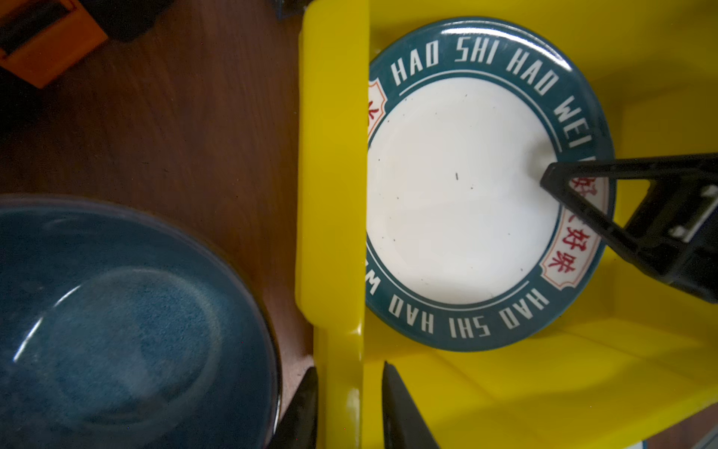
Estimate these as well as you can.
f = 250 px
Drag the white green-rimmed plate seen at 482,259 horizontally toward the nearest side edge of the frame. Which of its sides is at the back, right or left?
left
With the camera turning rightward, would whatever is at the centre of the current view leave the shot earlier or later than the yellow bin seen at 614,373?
earlier
